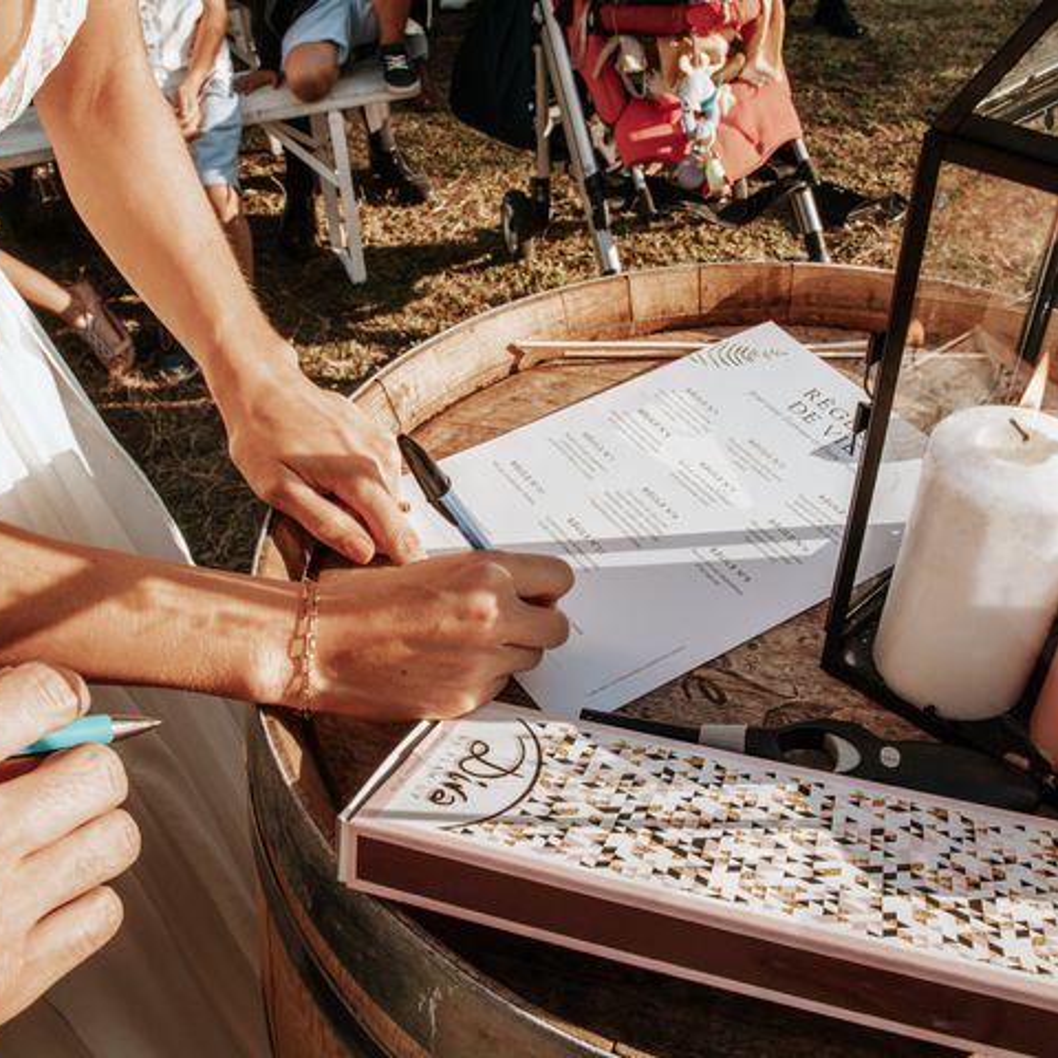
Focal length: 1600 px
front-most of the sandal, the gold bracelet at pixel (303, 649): The gold bracelet
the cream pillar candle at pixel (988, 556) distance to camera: 60.2 centimetres
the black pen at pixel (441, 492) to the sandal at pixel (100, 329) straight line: 116.5 centimetres
